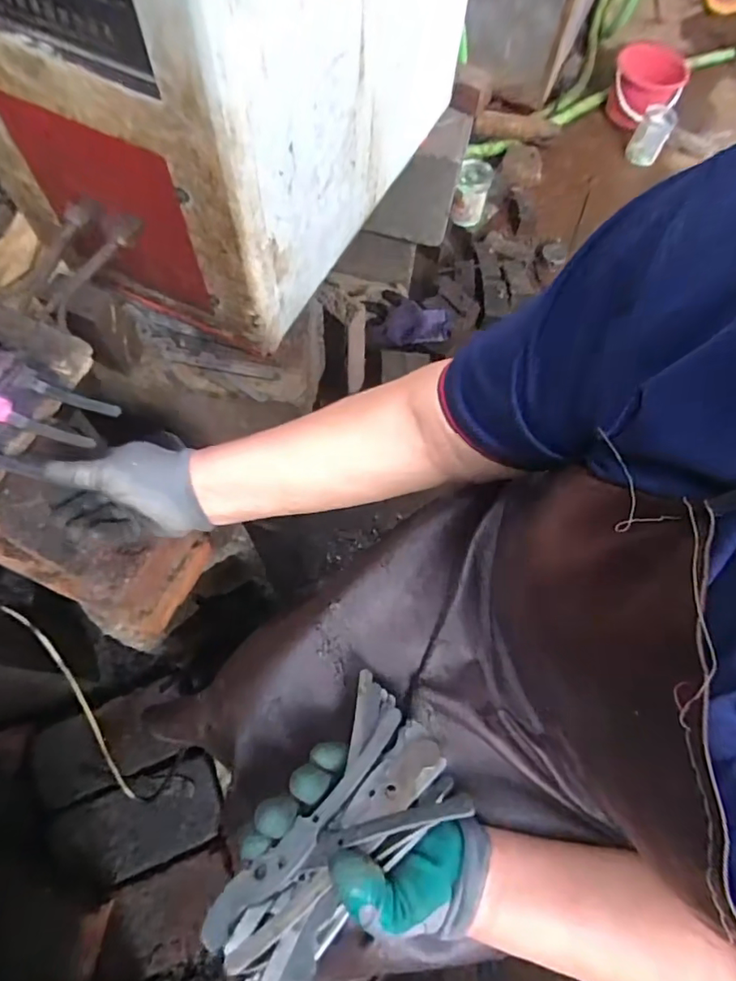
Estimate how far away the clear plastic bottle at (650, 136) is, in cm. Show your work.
Opposite edges: (667, 106), (634, 165)
True size ≈ 18.7 cm
Size in pixels = √((667 - 634)² + (165 - 106)²) = 68 px
Focal length ≈ 540 px
Depth = focal length · true size / size in pixels = 540 · 18.7 / 68 = 148.5 cm
